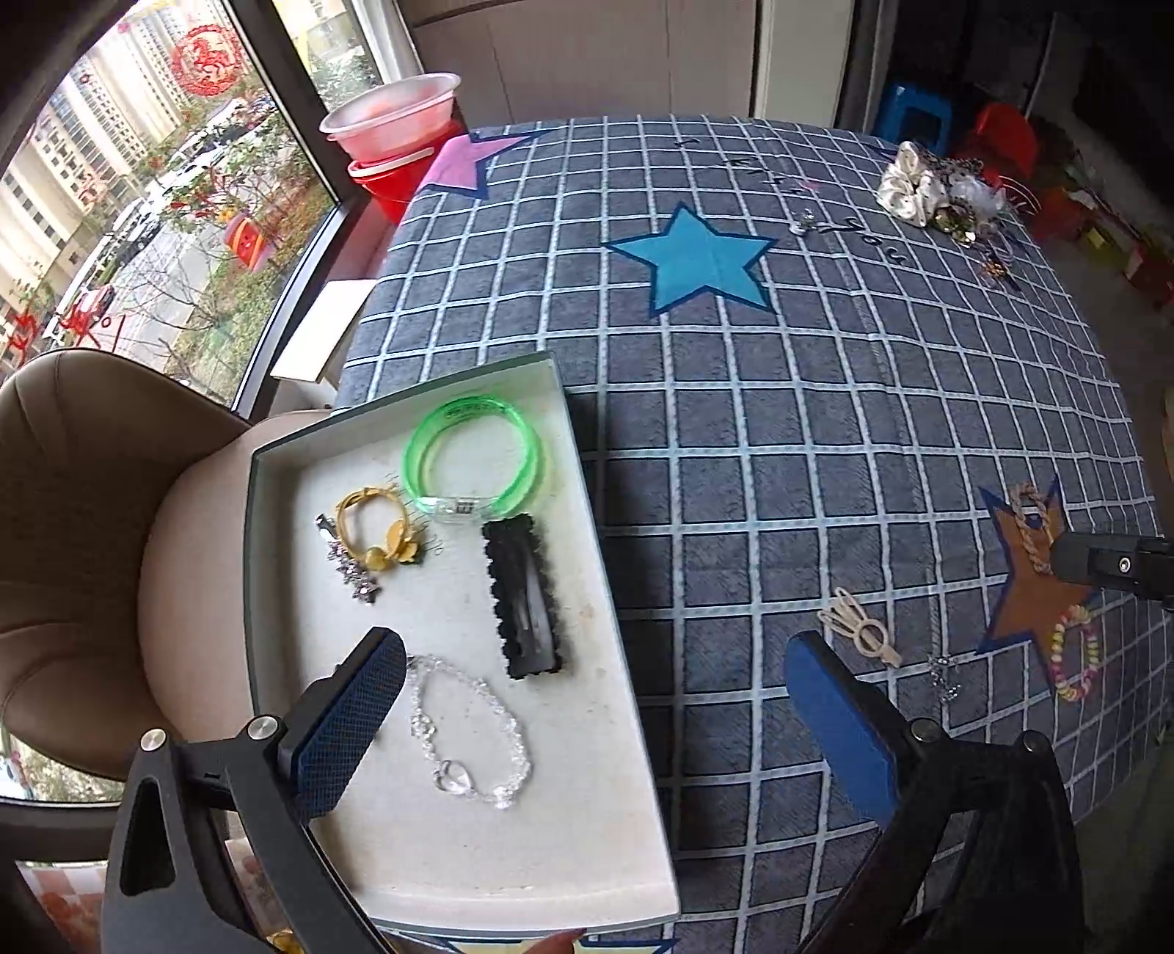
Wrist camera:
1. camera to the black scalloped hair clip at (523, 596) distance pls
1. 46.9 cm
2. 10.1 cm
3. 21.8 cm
3.
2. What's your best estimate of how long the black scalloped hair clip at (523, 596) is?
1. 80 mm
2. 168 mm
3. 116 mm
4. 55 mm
1.
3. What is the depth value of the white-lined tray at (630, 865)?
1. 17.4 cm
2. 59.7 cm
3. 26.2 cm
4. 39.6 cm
1.
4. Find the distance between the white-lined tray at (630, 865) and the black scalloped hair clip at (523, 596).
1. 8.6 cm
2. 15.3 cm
2.
